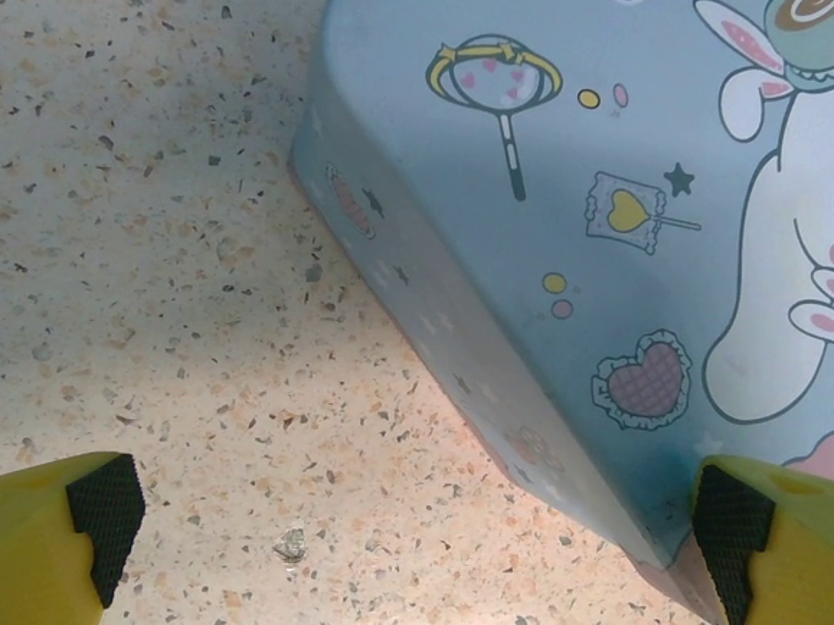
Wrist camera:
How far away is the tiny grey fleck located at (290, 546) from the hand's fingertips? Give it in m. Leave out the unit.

0.070

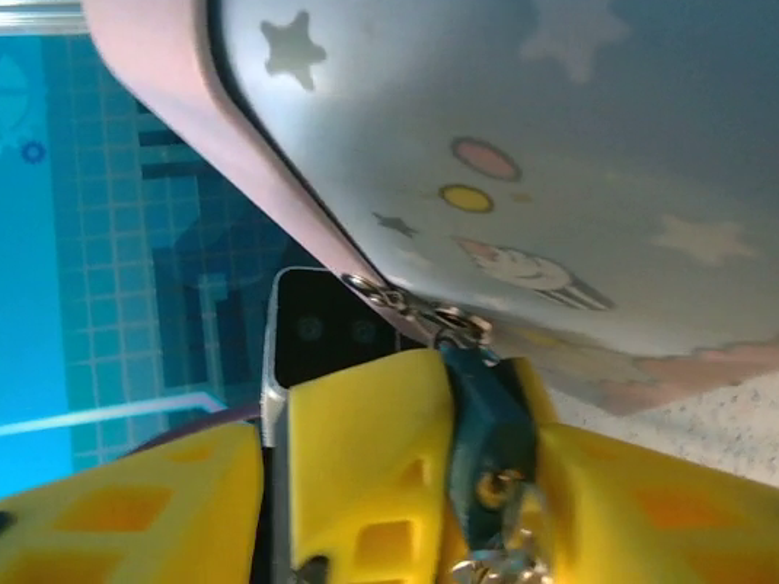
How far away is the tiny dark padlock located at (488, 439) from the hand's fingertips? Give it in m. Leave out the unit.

0.018

